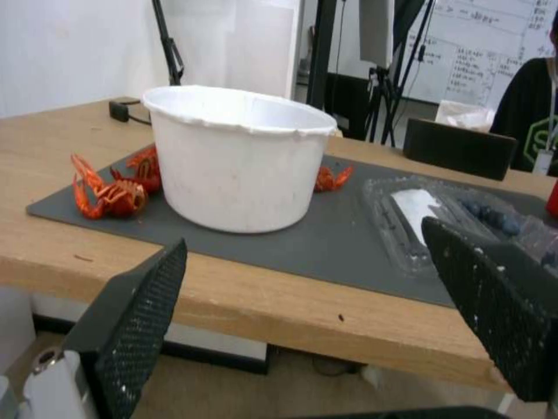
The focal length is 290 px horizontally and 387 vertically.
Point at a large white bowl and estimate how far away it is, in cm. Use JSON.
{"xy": [241, 153], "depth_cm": 26.1}
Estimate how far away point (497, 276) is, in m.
0.078
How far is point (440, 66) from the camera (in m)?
2.373
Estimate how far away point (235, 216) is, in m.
0.290
